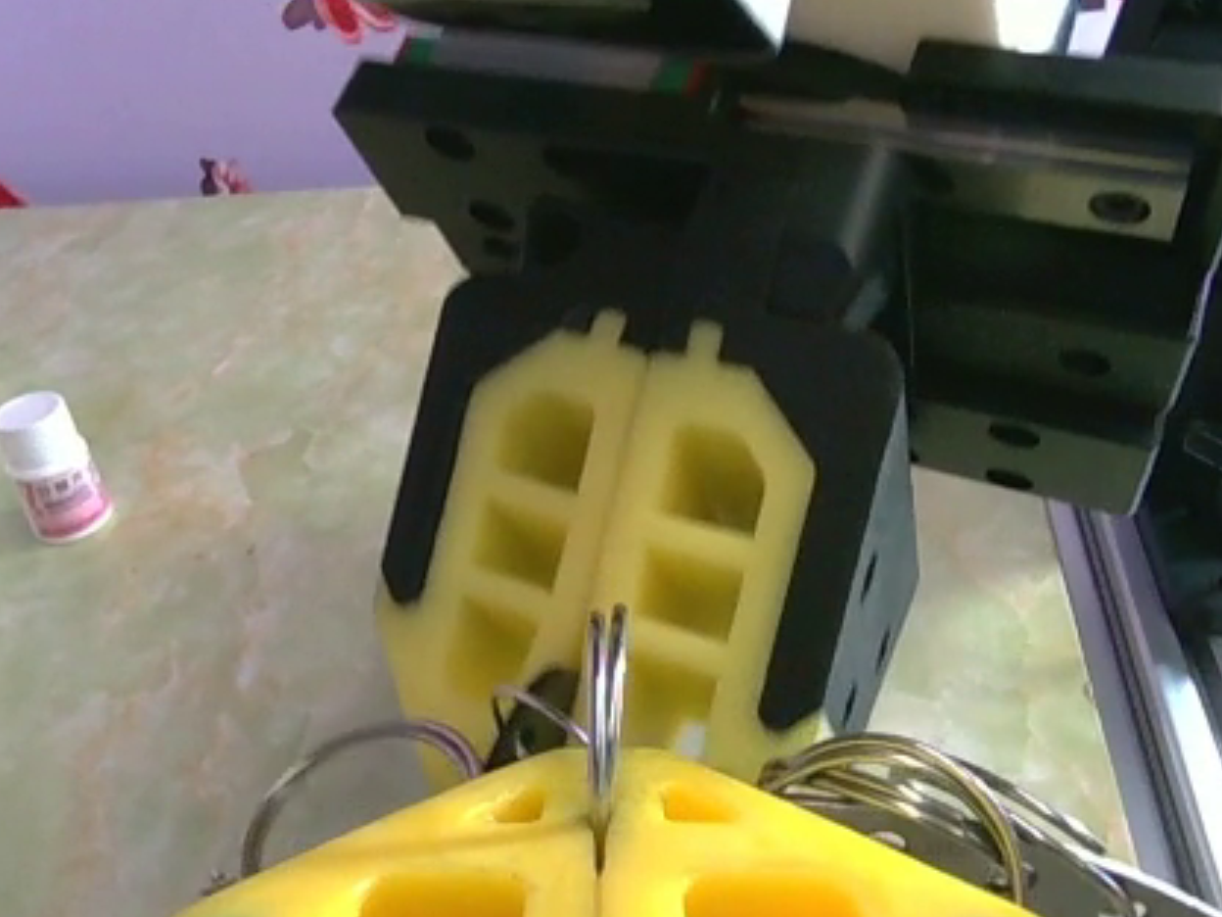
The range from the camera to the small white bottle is 15.9 inches.
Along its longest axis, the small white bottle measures 2.2 inches.
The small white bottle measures 1.0 inches across.
